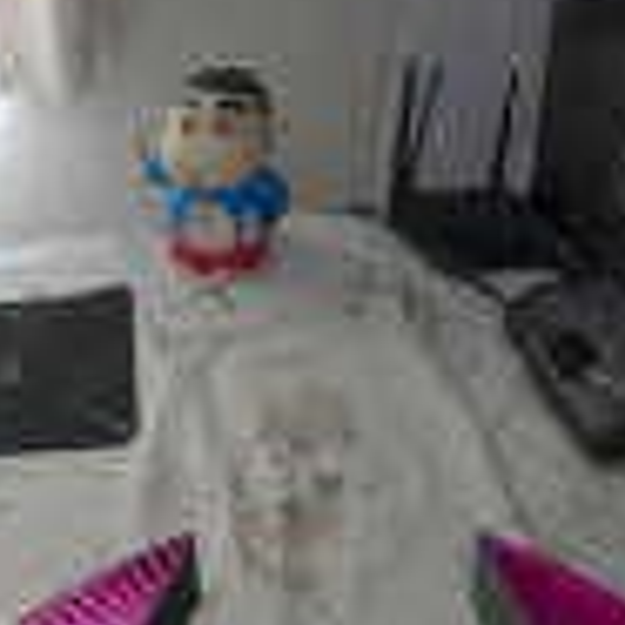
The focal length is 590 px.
Judging from the image, how far is the cartoon figurine at (x=225, y=178) from the black mousepad at (x=10, y=379)? Answer in a sentence.
The 3D distance between the cartoon figurine at (x=225, y=178) and the black mousepad at (x=10, y=379) comes to 0.28 metres.
What distance is the cartoon figurine at (x=225, y=178) from the camera at? Answer in a sentence.
From the lens, the cartoon figurine at (x=225, y=178) is about 0.55 metres away.
Estimate, in the real 3D scene, the distance from pixel (x=379, y=104) to pixel (x=601, y=420). Answer in a sentence.
The vector from pixel (x=379, y=104) to pixel (x=601, y=420) has a length of 0.66 metres.
I'd like the distance from the camera to the black mousepad at (x=10, y=379). Answer in a sentence.
Along the camera's viewing axis, the black mousepad at (x=10, y=379) is 0.50 metres out.
